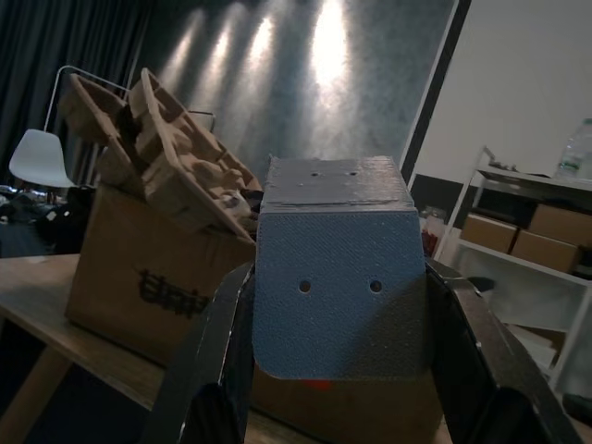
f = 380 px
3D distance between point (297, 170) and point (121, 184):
41.4 cm.
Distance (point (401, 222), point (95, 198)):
49.8 cm.
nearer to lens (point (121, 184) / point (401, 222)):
Point (401, 222).
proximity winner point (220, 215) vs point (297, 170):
Point (297, 170).
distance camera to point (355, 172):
12.7 cm.
